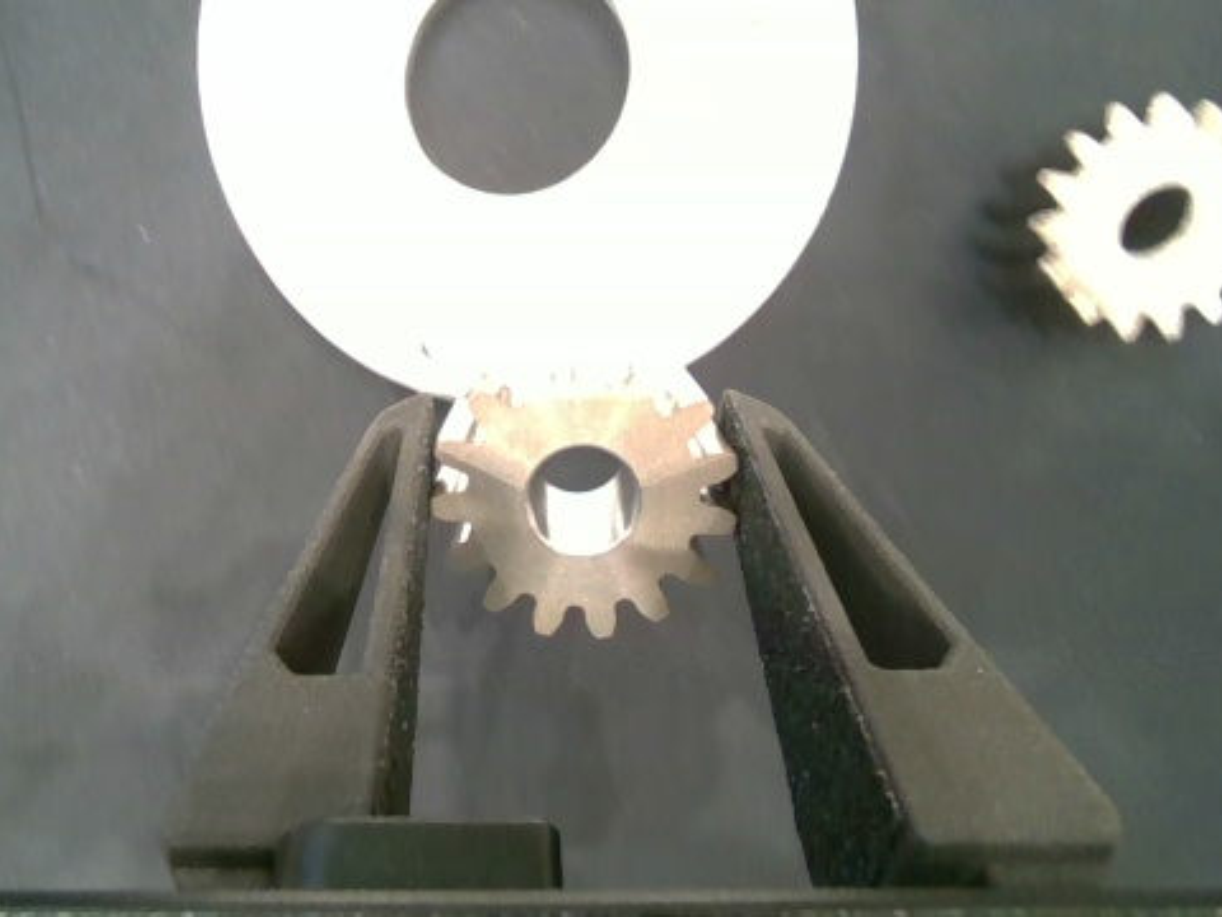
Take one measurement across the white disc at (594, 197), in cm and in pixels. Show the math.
True size ≈ 13.0 cm
Endpoints: (227, 197), (828, 197)
Apparent size = 828 − 227 = 601 px
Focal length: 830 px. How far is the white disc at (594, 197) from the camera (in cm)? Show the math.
Depth = focal length × true size ÷ apparent size = 830 × 13.0 ÷ 601 = 18.0 cm
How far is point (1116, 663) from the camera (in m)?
0.20
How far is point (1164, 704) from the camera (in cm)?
19.6
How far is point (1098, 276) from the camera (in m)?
0.16
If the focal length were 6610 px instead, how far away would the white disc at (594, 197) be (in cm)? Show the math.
Depth = focal length × true size ÷ apparent size = 6610 × 13.0 ÷ 601 = 143.0 cm
